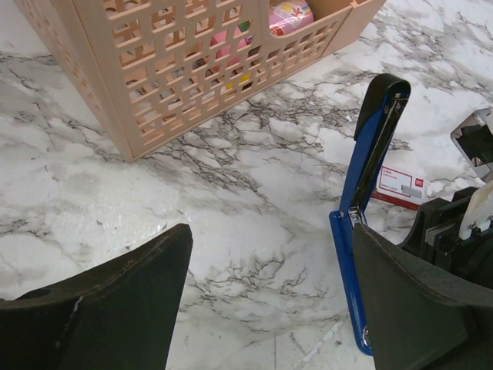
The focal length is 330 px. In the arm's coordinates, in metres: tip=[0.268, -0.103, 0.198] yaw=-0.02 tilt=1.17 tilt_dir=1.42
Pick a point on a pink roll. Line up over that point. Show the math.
Pink roll: at (292, 15)
Where the gripper would land: (218, 260)
Error right in the image ≈ 0.055 m
Error up in the image ≈ 0.248 m
Image right, in the arm's axes = (cos(yaw), sin(yaw)) = (cos(-0.02), sin(-0.02)) = (1.000, -0.020)
Image up, in the arm's axes = (-sin(yaw), cos(yaw)) = (0.020, 1.000)
Move = error right · image right + error up · image up = 0.055 · (1.000, -0.020) + 0.248 · (0.020, 1.000) = (0.060, 0.247) m
New position = tip + move = (0.268, -0.103) + (0.060, 0.247) = (0.328, 0.144) m
Length of the move = √(0.060² + 0.247²) = 0.254 m
Lined up already (within 0.02 m)? 0.254 ≥ 0.02, so no
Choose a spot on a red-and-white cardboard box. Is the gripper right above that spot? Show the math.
Red-and-white cardboard box: at (400, 188)
Where the gripper would land: (218, 260)
Error right in the image ≈ 0.200 m
Error up in the image ≈ 0.083 m
Image right, in the arm's axes = (cos(yaw), sin(yaw)) = (cos(-0.02), sin(-0.02)) = (1.000, -0.020)
Image up, in the arm's axes = (-sin(yaw), cos(yaw)) = (0.020, 1.000)
Move = error right · image right + error up · image up = 0.200 · (1.000, -0.020) + 0.083 · (0.020, 1.000) = (0.202, 0.079) m
New position = tip + move = (0.268, -0.103) + (0.202, 0.079) = (0.470, -0.024) m
Length of the move = √(0.202² + 0.079²) = 0.217 m
Lined up (within 0.02 m)? 0.217 ≥ 0.02, so no
